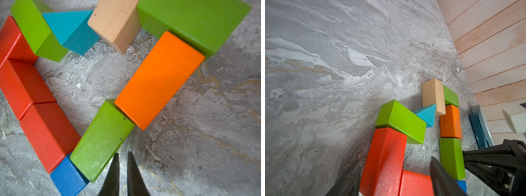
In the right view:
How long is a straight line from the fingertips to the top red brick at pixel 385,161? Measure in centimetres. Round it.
1 cm
